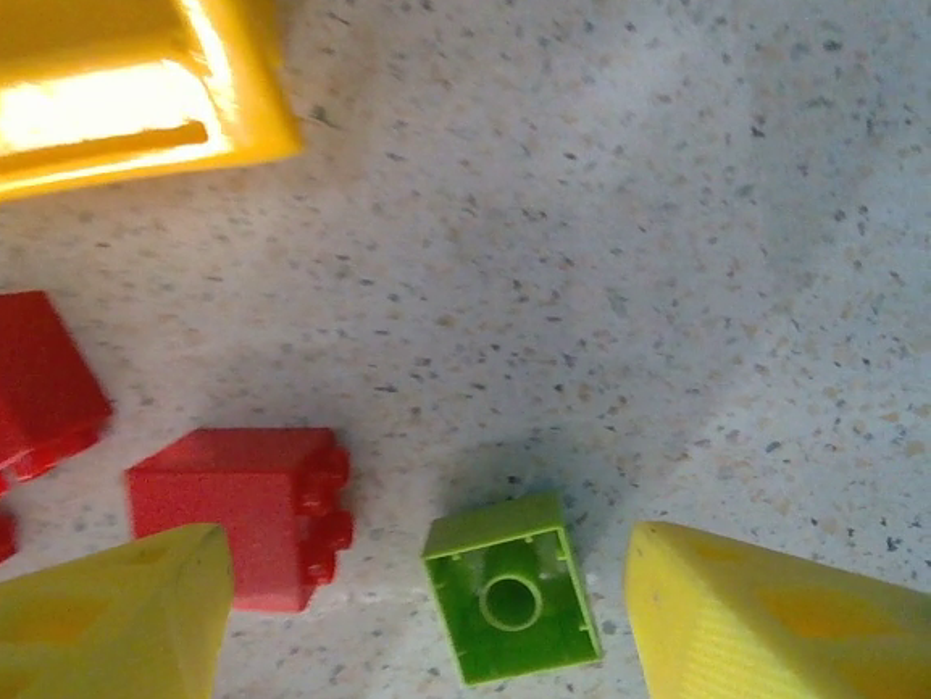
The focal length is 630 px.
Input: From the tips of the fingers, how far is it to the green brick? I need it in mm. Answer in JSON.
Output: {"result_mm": 53}
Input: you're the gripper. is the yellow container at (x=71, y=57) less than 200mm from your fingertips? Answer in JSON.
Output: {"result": true}
